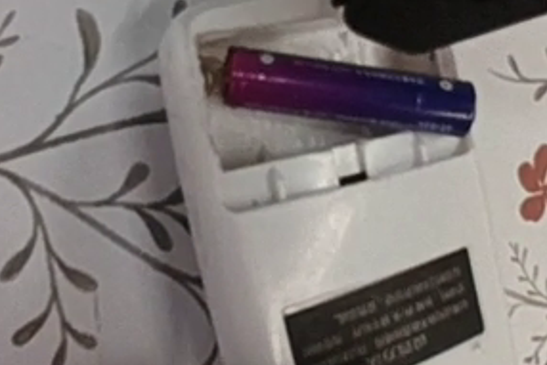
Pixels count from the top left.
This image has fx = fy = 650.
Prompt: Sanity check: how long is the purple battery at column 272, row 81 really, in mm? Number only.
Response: 45

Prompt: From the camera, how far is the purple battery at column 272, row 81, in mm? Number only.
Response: 104

